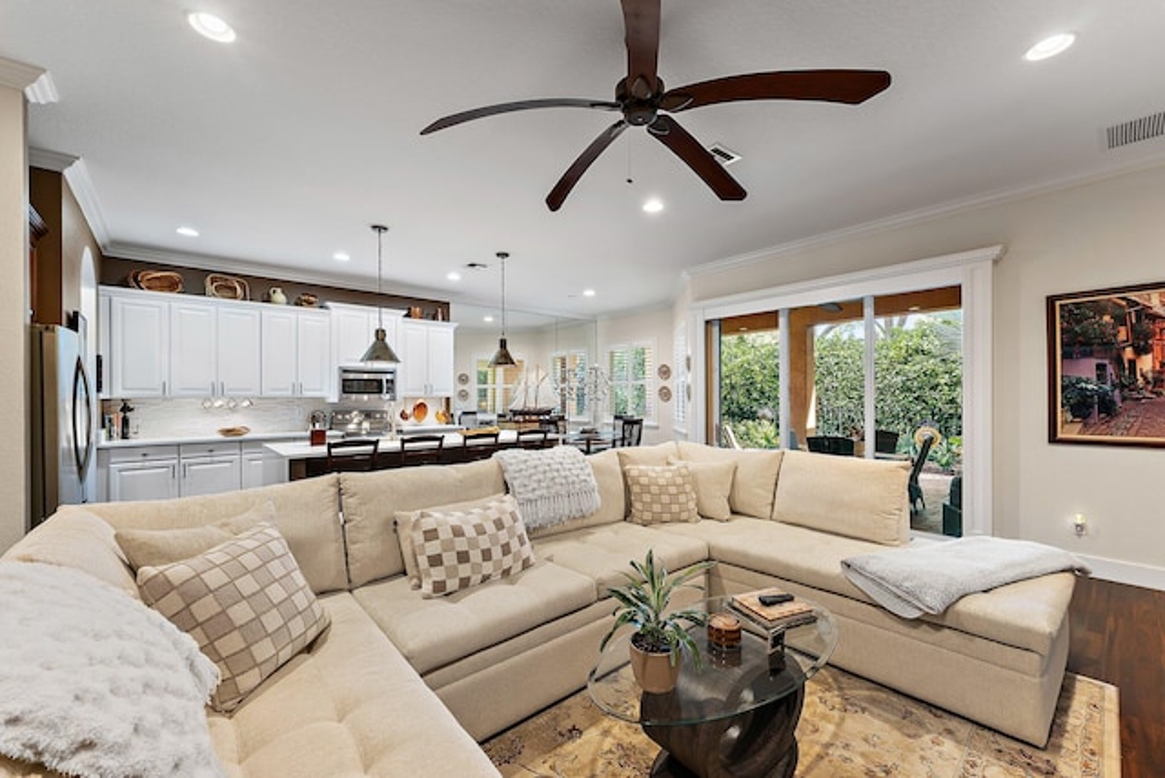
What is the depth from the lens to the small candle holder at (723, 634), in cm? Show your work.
Edges: (725, 613), (725, 650)
True size across the view ≈ 12.3 cm
Apparent size = 650 − 613 = 37 px
Focal length ≈ 510 px
Distance from the camera = focal length × true size / apparent size = 510 × 12.3 / 37 = 169.5 cm
